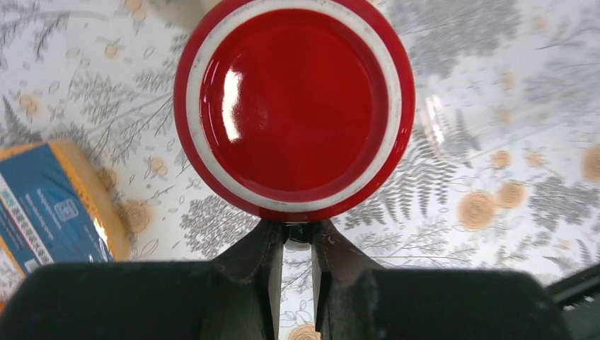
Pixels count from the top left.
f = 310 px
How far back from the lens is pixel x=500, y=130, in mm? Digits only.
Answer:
301
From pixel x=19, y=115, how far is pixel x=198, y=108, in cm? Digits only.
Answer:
24.0
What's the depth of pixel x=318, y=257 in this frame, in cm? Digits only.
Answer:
8.7
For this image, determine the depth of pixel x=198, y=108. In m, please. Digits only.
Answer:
0.102
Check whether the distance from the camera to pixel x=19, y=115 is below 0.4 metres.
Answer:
yes
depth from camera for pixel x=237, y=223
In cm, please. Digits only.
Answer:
27.7
